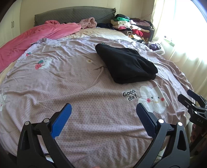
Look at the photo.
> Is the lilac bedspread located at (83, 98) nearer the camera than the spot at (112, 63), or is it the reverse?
the lilac bedspread located at (83, 98)
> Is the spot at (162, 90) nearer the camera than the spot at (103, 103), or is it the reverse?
the spot at (103, 103)
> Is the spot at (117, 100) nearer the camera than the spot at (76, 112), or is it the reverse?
the spot at (76, 112)
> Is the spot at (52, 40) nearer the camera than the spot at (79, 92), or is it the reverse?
the spot at (79, 92)
